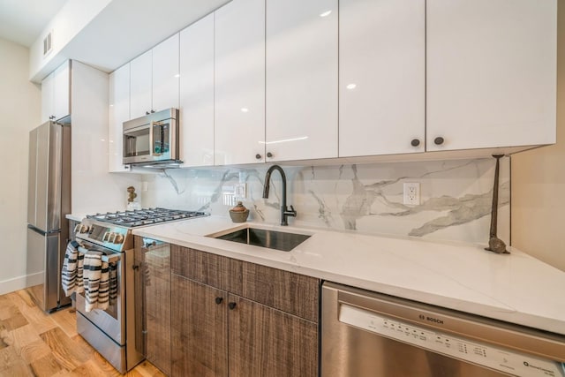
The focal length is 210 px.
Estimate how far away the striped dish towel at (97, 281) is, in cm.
132.4
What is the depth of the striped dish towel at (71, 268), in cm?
150.2
